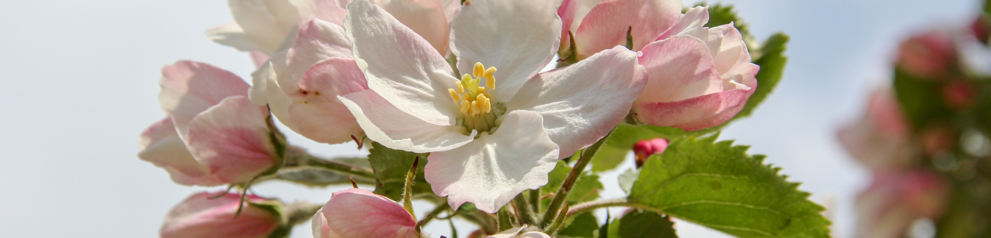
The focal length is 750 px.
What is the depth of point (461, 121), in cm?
11.2
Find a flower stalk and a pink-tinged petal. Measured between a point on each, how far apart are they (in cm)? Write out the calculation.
Flower stalk: pixel (571, 180), depth ≈ 11.7 cm
Pink-tinged petal: pixel (583, 97), depth ≈ 9.9 cm
Gap across the image ≈ 1.2 cm
Depth gap = 11.7 - 9.9 = 1.8 cm
Distance = sqrt(gap across the image^2 + depth gap^2) = sqrt(1.2^2 + 1.8^2) = 2.2 cm
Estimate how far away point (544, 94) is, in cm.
10.5
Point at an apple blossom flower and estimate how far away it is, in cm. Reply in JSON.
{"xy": [207, 128], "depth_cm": 11.6}
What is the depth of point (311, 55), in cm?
10.1
